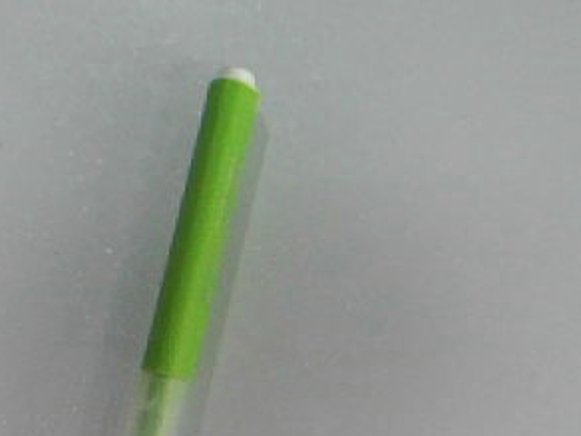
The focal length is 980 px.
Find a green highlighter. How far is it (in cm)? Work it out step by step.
Location: (193, 271)
Endpoints: (163, 276), (217, 289)
Size in the image = √((217 − 163)² + (289 − 276)²) = 56 px
Physical size ≈ 1.7 cm
Depth = focal length × physical size / size in the image = 980 × 1.7 / 56 = 29.8 cm
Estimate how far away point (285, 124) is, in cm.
31.1
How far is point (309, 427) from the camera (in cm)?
29.1
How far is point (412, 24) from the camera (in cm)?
31.3
